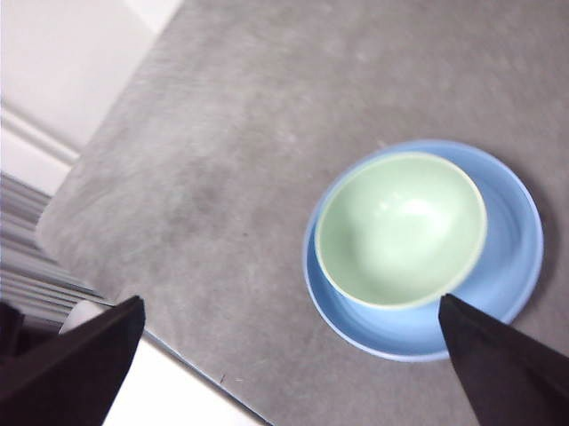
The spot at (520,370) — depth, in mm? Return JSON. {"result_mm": 85}
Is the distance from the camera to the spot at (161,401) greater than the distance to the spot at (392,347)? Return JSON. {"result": true}
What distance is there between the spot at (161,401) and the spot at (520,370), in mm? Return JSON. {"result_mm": 432}
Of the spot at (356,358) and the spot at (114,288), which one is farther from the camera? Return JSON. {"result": "spot at (114,288)"}
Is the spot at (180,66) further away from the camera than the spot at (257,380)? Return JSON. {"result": true}
